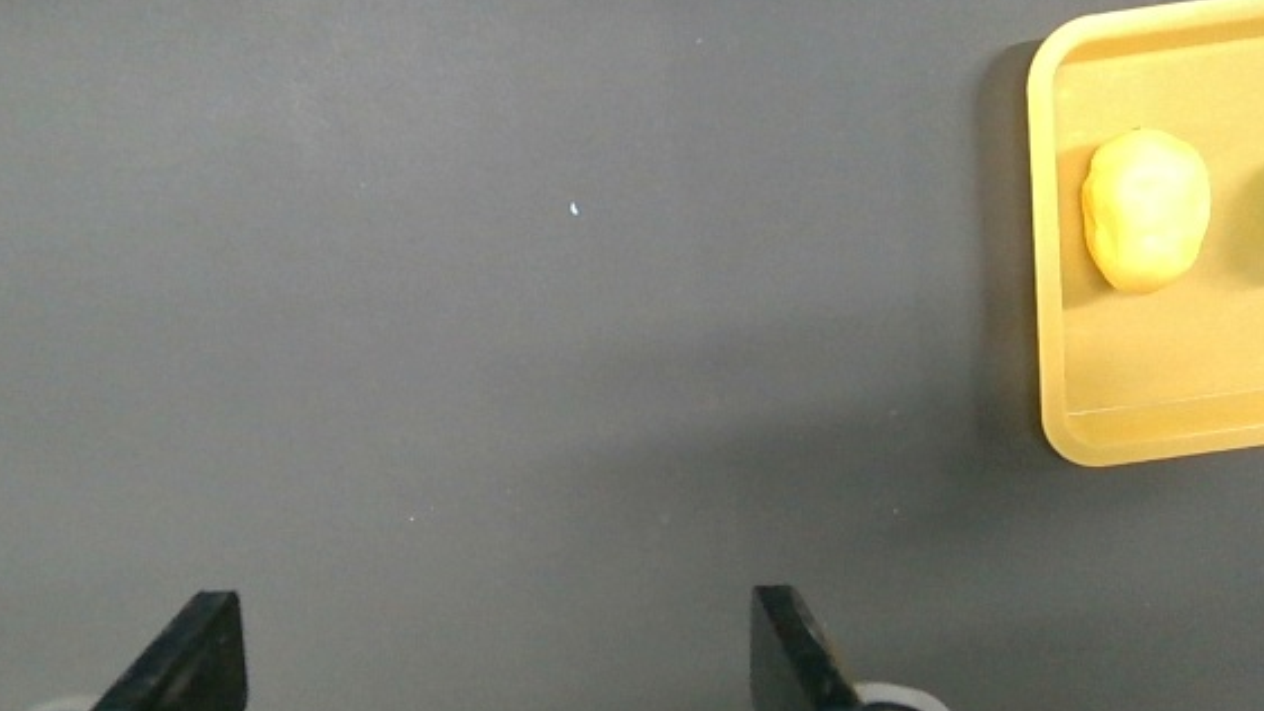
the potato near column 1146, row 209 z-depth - 469 millimetres.
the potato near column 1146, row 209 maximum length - 91 millimetres.
